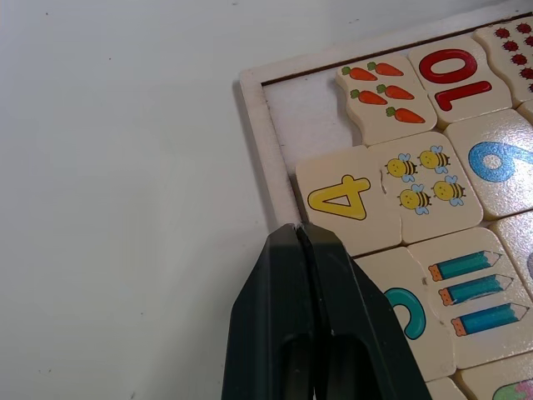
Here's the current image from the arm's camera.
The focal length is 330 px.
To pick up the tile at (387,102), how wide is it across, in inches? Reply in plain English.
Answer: My estimate is 1.2 inches.
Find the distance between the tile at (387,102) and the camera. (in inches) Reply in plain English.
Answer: Estimated at 4.7 inches.
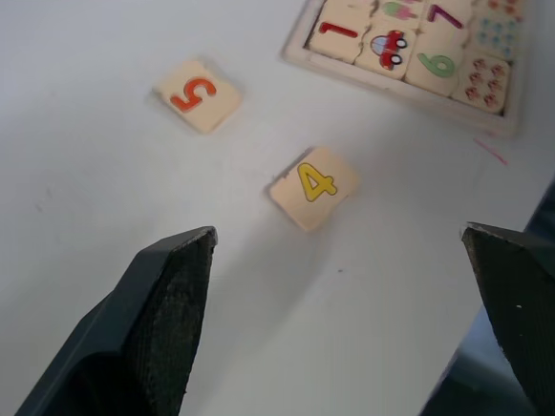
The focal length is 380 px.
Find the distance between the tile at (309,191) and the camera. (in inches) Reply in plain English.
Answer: Estimated at 6.8 inches.
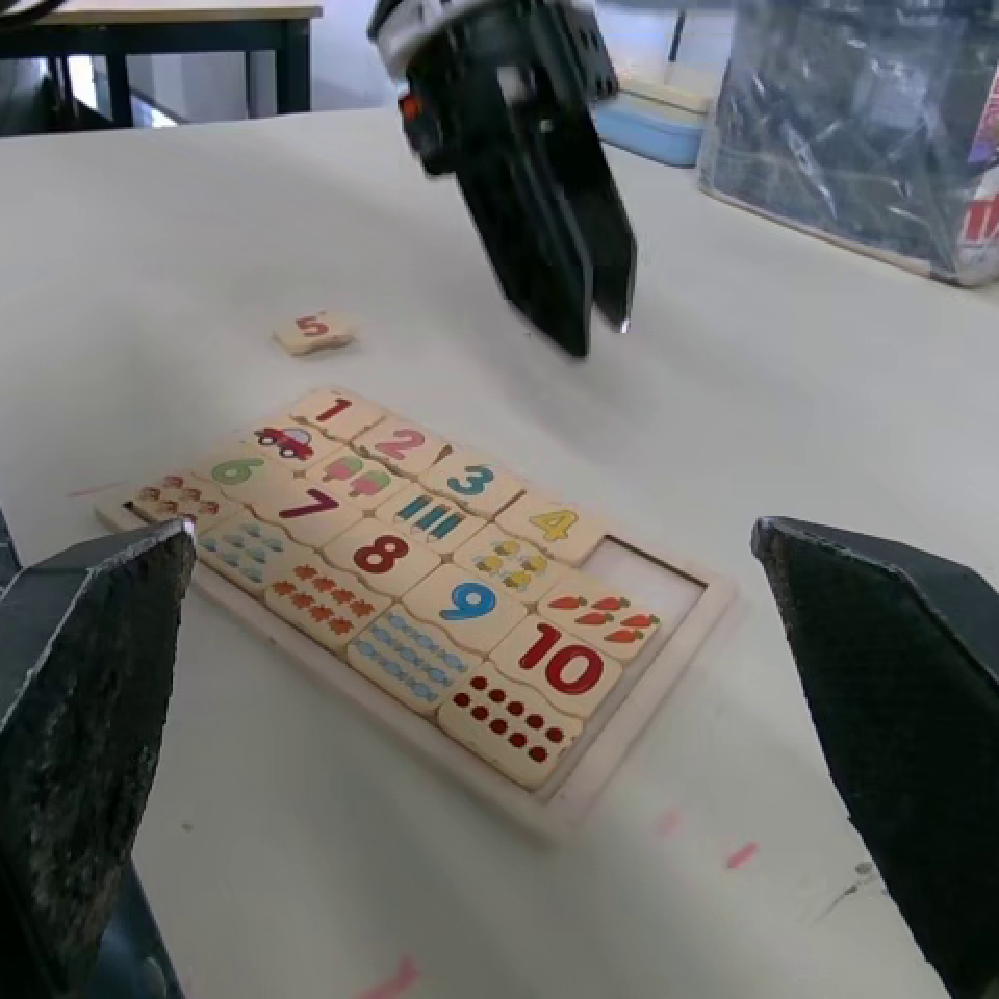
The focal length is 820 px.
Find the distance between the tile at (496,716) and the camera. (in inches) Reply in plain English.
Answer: Estimated at 9.4 inches.
